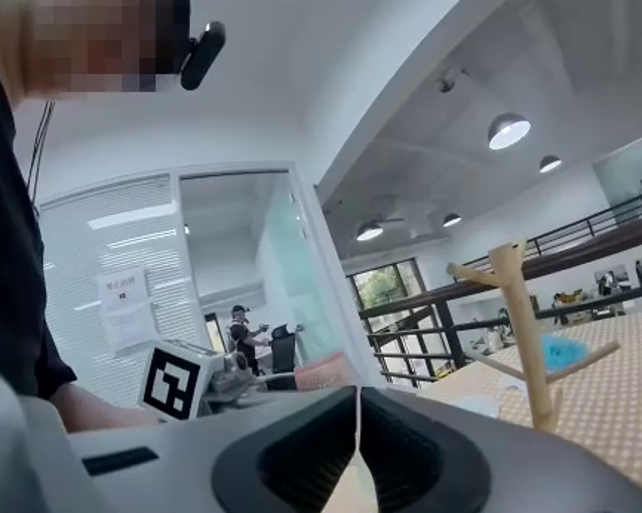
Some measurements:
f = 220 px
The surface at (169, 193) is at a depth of 152.4 cm.
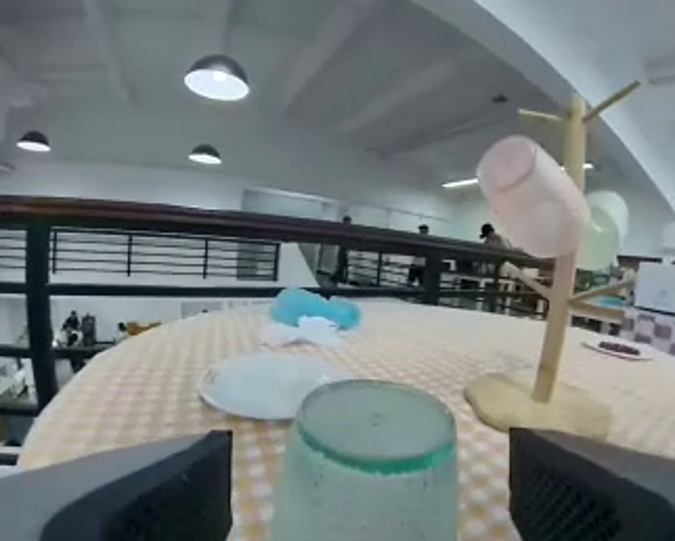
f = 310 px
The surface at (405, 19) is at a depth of 306.0 cm.
